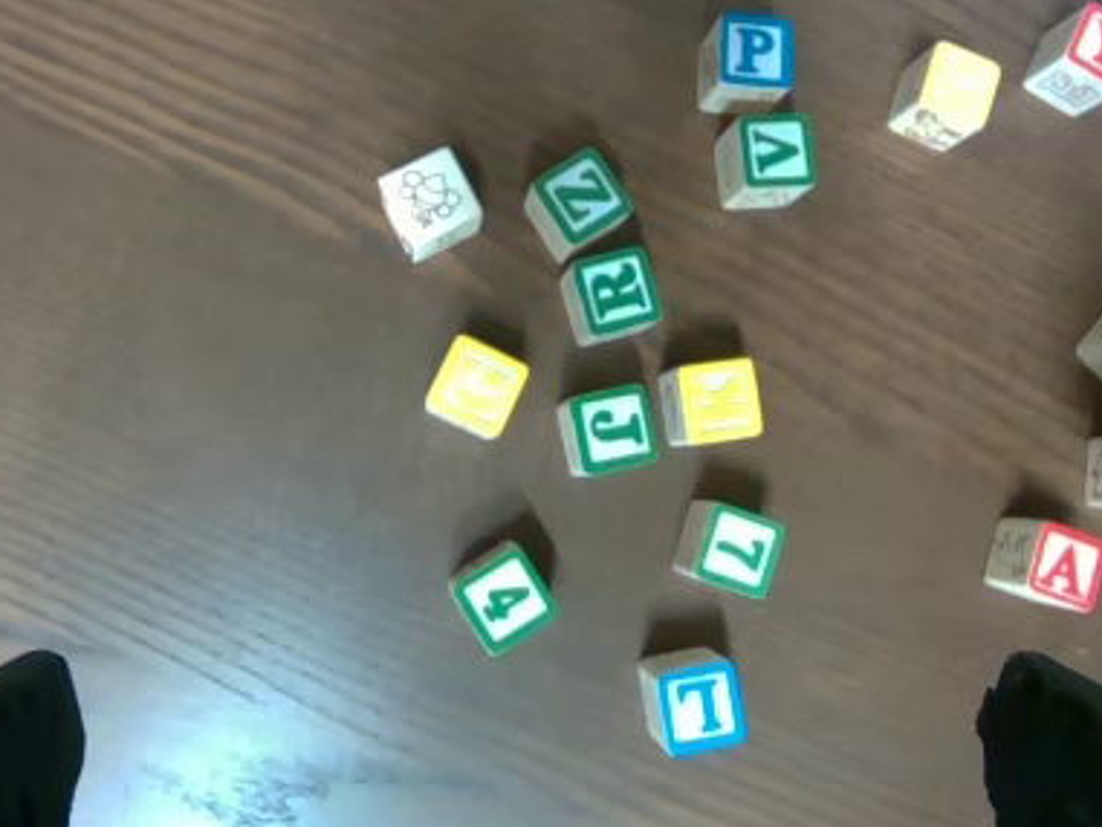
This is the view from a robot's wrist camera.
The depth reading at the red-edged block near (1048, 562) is 36.8cm.
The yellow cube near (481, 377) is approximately 3.0cm in width.
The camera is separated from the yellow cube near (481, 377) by 35.1cm.
